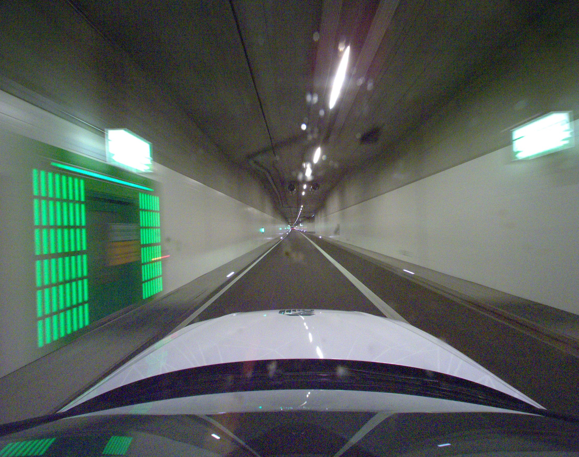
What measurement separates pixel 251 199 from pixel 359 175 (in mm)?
7634

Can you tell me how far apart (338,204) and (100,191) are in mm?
20340

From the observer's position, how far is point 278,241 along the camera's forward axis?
2452cm

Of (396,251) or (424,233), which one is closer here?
(424,233)

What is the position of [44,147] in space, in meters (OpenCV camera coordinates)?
(-3.16, -1.00, 2.75)

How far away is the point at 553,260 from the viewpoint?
3725 mm

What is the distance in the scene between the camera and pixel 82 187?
3.19 meters

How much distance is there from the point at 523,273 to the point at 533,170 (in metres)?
1.94

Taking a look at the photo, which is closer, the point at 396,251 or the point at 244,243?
the point at 396,251

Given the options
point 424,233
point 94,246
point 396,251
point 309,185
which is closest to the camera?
point 94,246

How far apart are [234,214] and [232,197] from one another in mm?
833

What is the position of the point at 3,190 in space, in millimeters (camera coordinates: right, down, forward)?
(-3107, -388, 2321)

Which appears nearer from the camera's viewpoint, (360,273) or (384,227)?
(360,273)

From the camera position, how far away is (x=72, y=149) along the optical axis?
121 inches

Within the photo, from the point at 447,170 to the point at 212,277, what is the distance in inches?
300

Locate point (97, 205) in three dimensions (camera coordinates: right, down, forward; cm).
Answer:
(-321, -34, 354)

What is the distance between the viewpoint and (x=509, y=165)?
4.39 meters

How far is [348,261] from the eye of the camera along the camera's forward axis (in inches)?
363

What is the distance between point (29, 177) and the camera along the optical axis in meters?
2.55

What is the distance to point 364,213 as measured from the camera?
13833 millimetres

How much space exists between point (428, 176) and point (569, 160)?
3.73 meters

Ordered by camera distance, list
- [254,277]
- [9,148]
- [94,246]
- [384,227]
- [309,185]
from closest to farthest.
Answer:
[9,148], [94,246], [254,277], [384,227], [309,185]

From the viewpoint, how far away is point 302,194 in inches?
1158
